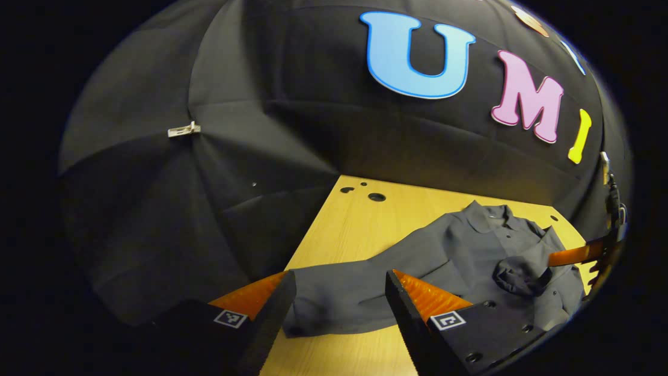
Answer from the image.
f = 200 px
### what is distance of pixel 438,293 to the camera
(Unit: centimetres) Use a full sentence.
Pixel 438,293 is at a depth of 9 cm.

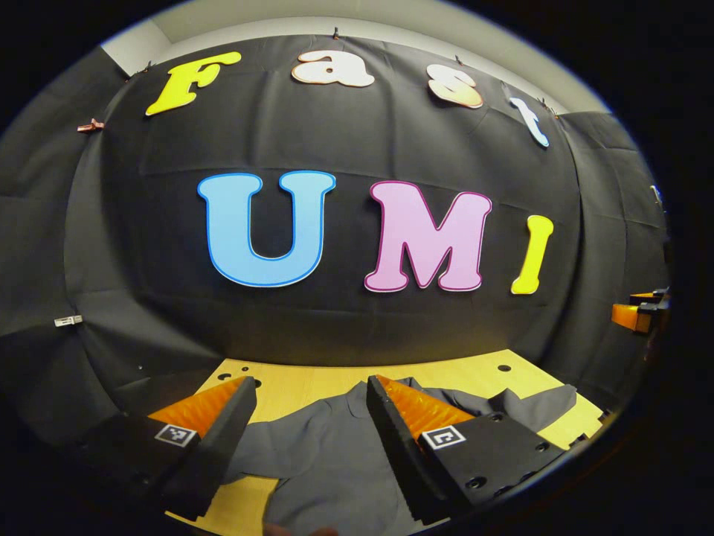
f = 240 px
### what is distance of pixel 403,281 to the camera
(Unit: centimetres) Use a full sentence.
Pixel 403,281 is at a depth of 61 cm.

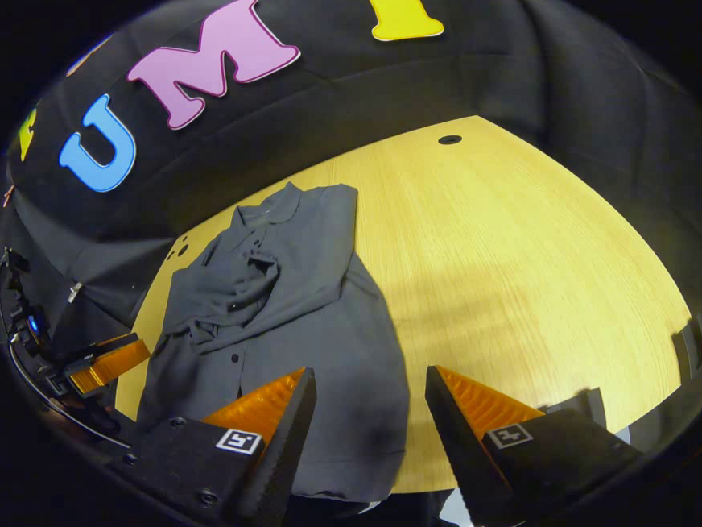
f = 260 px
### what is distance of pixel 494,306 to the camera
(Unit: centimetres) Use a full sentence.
Pixel 494,306 is at a depth of 23 cm.

